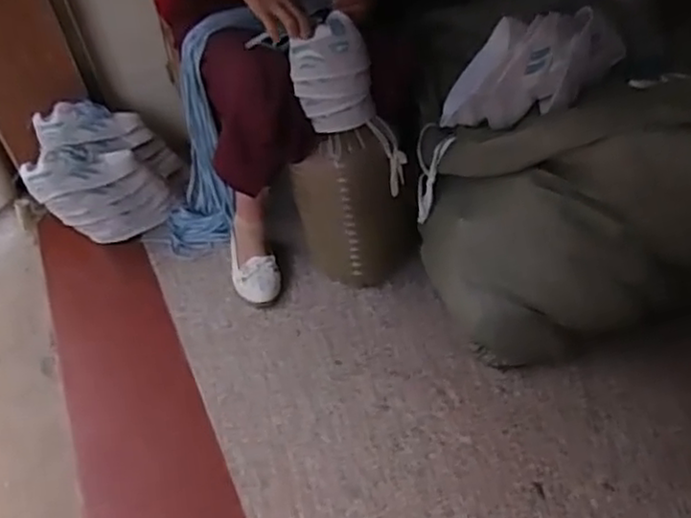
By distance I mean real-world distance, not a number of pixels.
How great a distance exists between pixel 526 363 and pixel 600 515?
299 millimetres

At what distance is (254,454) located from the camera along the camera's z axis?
1.12m

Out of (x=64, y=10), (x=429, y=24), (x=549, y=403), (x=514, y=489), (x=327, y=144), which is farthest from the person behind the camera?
(x=64, y=10)

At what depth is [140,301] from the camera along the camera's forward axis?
1430 mm

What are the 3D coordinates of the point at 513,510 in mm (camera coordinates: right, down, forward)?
(242, 364, 959)

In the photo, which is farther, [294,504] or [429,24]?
[429,24]

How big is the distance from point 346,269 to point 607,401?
0.56m

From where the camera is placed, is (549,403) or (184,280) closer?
(549,403)

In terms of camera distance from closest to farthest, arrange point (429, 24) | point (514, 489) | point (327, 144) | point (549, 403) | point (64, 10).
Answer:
point (514, 489) → point (549, 403) → point (327, 144) → point (429, 24) → point (64, 10)

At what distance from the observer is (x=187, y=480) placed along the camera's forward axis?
1.09m

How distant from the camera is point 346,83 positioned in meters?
1.16

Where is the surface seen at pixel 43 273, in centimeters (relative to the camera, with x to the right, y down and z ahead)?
(-62.8, 3.4, 155.6)

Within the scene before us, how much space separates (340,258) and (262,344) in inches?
8.93

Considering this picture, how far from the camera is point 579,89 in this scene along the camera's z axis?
106.6 cm

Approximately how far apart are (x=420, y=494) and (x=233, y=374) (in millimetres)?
422

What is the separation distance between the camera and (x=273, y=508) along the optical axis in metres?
1.03

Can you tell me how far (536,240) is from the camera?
1083 millimetres

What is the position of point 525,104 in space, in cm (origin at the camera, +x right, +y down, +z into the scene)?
(29.3, -24.9, 111.2)

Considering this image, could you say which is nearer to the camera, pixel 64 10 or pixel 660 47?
pixel 660 47

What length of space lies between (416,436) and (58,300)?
31.72 inches

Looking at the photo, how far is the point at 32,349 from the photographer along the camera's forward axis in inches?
54.29

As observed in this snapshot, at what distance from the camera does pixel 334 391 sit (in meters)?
1.19

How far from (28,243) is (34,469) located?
63.5 cm
